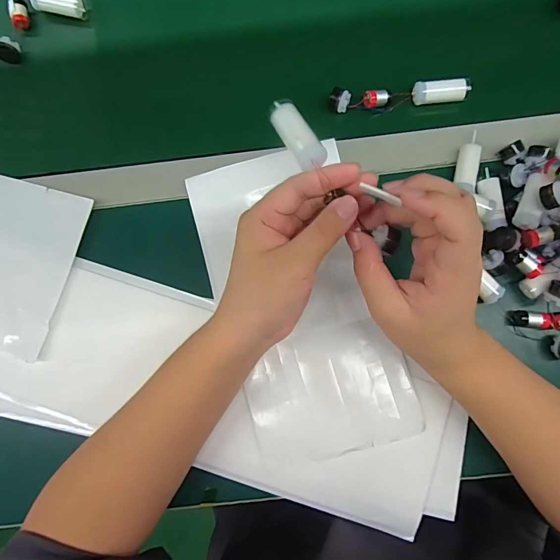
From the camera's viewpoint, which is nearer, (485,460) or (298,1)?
(485,460)

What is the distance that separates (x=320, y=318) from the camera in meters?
0.369

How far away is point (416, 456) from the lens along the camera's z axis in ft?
1.155

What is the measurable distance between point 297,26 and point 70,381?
55.1cm

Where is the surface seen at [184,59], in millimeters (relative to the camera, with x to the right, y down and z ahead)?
(-130, -300, 532)

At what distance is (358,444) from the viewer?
14.00 inches

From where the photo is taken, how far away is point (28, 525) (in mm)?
296

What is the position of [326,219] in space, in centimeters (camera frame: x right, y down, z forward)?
(3.2, -4.2, 26.5)

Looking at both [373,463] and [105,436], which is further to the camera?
[373,463]

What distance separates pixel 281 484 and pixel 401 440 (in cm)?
11.7

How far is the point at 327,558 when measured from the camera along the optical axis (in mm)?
311

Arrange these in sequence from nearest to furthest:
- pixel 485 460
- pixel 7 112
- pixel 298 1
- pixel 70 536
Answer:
1. pixel 70 536
2. pixel 485 460
3. pixel 7 112
4. pixel 298 1

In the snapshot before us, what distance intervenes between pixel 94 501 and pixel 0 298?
22.4cm

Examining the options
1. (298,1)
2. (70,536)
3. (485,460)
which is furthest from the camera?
(298,1)

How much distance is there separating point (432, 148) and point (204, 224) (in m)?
0.236

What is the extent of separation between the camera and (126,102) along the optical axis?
19.10 inches

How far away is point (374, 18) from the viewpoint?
1.818 feet

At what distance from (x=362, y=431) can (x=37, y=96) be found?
50.7 cm

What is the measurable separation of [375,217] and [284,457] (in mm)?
231

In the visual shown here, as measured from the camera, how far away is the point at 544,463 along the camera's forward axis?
0.293 m

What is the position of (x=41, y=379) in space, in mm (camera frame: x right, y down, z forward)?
(-229, 96, 379)

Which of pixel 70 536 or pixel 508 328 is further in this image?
pixel 508 328

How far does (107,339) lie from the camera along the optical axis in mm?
381
